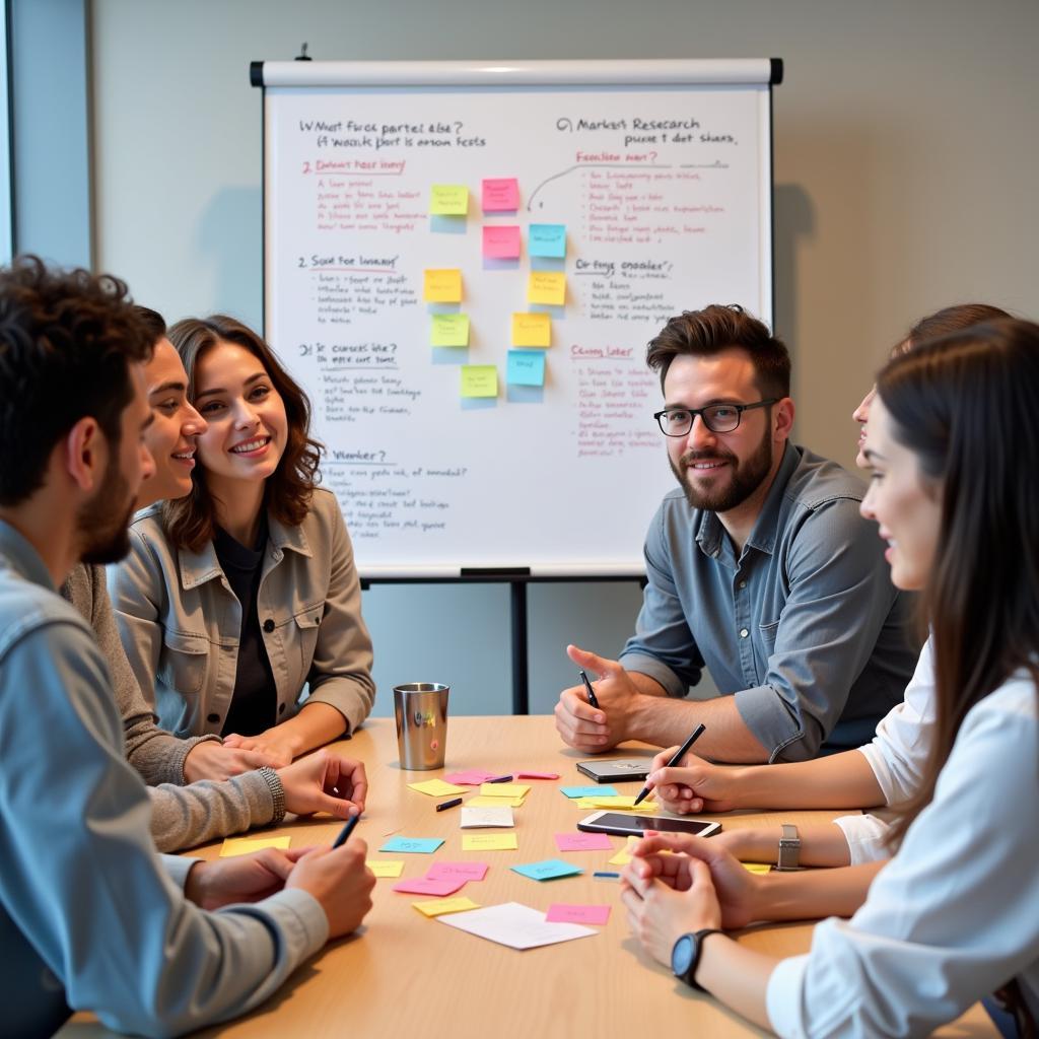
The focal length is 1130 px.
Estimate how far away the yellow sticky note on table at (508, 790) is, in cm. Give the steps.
Edge pixels: (479, 789), (529, 790)
Actual size ≈ 7.5 cm
Size in pixels = √((529 − 479)² + (790 − 789)²) = 50 px
Depth = focal length × actual size ÷ size in pixels = 1130 × 7.5 ÷ 50 = 169.5 cm
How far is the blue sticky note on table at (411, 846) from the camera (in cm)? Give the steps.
Edge pixels: (382, 843), (441, 846)
Actual size ≈ 7.5 cm
Size in pixels = √((441 − 382)² + (846 − 843)²) = 59 px
Depth = focal length × actual size ÷ size in pixels = 1130 × 7.5 ÷ 59 = 143.6 cm
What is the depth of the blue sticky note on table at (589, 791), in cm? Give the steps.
Edge pixels: (561, 793), (616, 790)
Actual size ≈ 8.2 cm
Size in pixels = √((616 − 561)² + (793 − 790)²) = 55 px
Depth = focal length × actual size ÷ size in pixels = 1130 × 8.2 ÷ 55 = 168.5 cm
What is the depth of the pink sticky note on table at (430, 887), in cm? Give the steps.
Edge pixels: (393, 888), (464, 886)
Actual size ≈ 8.2 cm
Size in pixels = √((464 − 393)² + (888 − 886)²) = 71 px
Depth = focal length × actual size ÷ size in pixels = 1130 × 8.2 ÷ 71 = 130.5 cm
